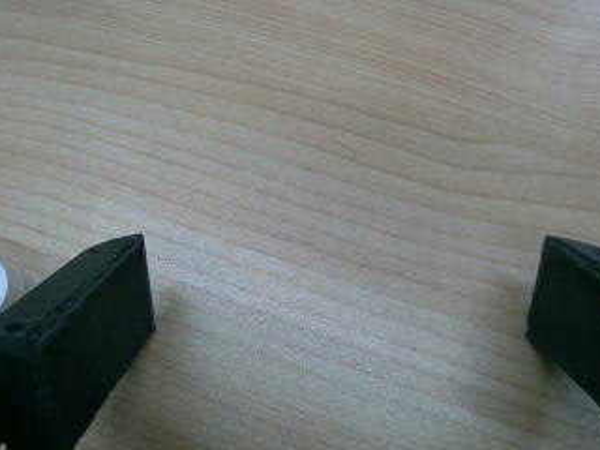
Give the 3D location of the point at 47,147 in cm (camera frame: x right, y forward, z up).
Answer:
(-7.5, 12.1, 2.3)

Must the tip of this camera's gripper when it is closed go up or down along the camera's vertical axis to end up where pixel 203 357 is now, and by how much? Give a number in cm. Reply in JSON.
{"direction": "down", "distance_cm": 2.4}

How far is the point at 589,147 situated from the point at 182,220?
0.119 meters

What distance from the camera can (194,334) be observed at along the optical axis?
9.5 cm

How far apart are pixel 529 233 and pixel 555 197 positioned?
0.58 inches

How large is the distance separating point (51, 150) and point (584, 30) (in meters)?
0.180

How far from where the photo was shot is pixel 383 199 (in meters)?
0.111

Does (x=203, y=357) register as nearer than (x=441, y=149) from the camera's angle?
Yes

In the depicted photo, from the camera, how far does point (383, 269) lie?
0.102m

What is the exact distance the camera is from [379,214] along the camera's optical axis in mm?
109

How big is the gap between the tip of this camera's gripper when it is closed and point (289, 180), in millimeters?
23

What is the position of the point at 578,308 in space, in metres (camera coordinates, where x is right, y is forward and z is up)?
(0.048, 0.070, -0.015)

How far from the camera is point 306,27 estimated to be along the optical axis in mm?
143

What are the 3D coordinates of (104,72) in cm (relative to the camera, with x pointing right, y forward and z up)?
(-6.5, 13.4, 5.1)

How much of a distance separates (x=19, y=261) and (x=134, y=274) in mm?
48

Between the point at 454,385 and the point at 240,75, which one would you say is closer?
the point at 454,385

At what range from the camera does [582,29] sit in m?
0.141

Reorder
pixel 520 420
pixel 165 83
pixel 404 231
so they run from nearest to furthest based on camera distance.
pixel 520 420, pixel 404 231, pixel 165 83

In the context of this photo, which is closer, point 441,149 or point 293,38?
point 441,149

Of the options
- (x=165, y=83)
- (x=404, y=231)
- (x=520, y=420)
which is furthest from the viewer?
(x=165, y=83)

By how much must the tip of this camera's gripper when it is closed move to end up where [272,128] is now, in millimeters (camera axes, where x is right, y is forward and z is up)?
(-18, 10, 35)

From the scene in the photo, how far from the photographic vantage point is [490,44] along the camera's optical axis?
0.138m

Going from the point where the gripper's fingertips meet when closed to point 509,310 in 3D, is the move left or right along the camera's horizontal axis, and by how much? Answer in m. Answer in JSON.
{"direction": "right", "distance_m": 0.040}

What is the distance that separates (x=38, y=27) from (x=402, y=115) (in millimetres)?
132

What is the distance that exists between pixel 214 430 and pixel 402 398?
41mm

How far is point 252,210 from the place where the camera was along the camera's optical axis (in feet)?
0.361

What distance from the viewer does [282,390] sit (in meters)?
0.090
